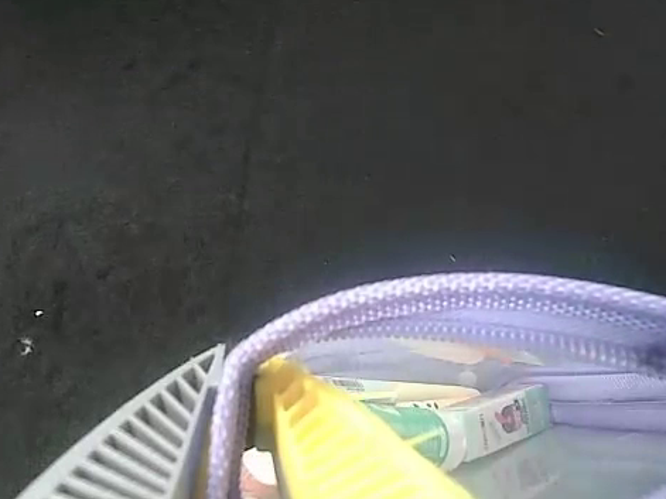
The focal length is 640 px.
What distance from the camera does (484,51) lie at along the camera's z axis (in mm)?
339

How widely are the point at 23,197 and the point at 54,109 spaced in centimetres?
5.1

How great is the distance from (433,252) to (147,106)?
0.163m

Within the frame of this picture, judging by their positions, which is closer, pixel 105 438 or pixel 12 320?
pixel 105 438

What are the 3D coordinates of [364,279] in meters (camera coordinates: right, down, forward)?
(0.014, 0.014, 0.298)

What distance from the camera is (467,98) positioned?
1.082ft

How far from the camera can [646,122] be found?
32.3 centimetres

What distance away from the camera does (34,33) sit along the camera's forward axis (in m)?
0.348

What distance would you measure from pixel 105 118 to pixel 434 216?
17.4 centimetres

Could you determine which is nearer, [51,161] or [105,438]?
[105,438]

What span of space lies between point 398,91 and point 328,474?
0.263m

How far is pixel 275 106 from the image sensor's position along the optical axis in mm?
329

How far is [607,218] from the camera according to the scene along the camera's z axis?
30.7cm

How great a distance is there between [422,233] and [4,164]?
0.690 feet

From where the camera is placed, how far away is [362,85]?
333 mm

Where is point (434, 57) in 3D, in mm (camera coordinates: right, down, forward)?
(52, -99, 338)

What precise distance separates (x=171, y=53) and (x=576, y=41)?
20.9 centimetres

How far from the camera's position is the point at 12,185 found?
31.5 cm

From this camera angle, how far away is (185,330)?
0.288m

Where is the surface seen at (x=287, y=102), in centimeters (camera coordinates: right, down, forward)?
(-2.3, -7.5, 33.0)
